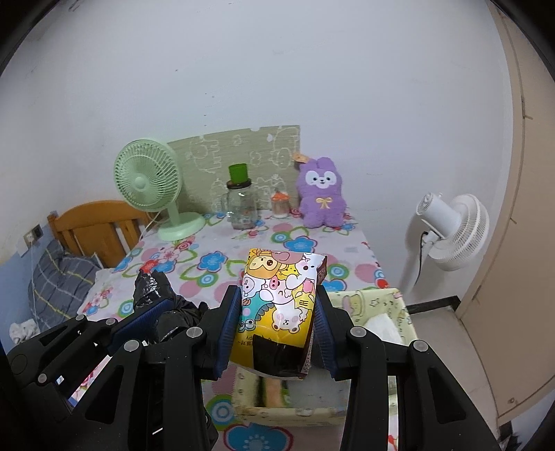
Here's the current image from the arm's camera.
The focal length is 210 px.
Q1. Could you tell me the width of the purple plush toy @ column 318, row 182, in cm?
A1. around 11.8cm

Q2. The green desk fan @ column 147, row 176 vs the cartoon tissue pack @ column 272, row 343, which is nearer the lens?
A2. the cartoon tissue pack

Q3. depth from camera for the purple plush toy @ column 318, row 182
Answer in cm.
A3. around 58.5cm

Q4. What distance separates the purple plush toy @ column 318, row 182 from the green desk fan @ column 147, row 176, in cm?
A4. around 46.6cm

